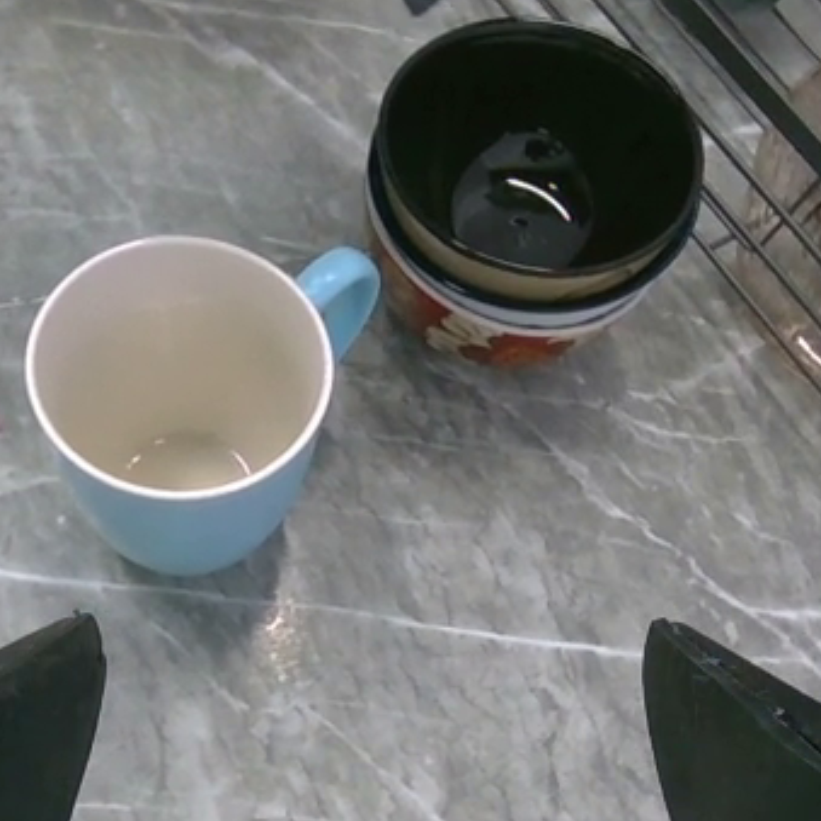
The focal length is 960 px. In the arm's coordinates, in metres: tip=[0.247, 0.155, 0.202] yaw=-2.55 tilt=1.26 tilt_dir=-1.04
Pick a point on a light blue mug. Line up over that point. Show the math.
Light blue mug: at (180, 359)
Spot straight below the gripper: (276, 786)
Gap right in the picture ≈ -0.043 m
Gap up in the picture ≈ 0.129 m
Picture right, in the arm's axes = (cos(yaw), sin(yaw)) = (cos(-2.55), sin(-2.55)) = (-0.830, -0.558)
Picture up, in the arm's axes = (-sin(yaw), cos(yaw)) = (0.558, -0.830)
Move = gap right × picture right + gap up × picture up = -0.043 × (-0.830, -0.558) + 0.129 × (0.558, -0.830) = (0.108, -0.083) m
Target = tip + move = (0.247, 0.155) + (0.108, -0.083) = (0.355, 0.072) m
Length of the move = √(0.108² + (-0.083)²) = 0.136 m
Already lined up (within 0.02 m)? 0.136 ≥ 0.02, so no
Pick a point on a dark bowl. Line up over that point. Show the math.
Dark bowl: at (541, 156)
Spot straight below the gripper: (276, 786)
Gap right in the picture ≈ 0.085 m
Gap up in the picture ≈ 0.232 m
Picture right, in the arm's axes = (cos(yaw), sin(yaw)) = (cos(-2.55), sin(-2.55)) = (-0.830, -0.558)
Picture up, in the arm's axes = (-sin(yaw), cos(yaw)) = (0.558, -0.830)
Move = gap right × picture right + gap up × picture up = 0.085 × (-0.830, -0.558) + 0.232 × (0.558, -0.830) = (0.059, -0.240) m
Target = tip + move = (0.247, 0.155) + (0.059, -0.240) = (0.306, -0.085) m
Length of the move = √(0.059² + (-0.240)²) = 0.247 m
Already lined up (within 0.02 m)? 0.247 ≥ 0.02, so no
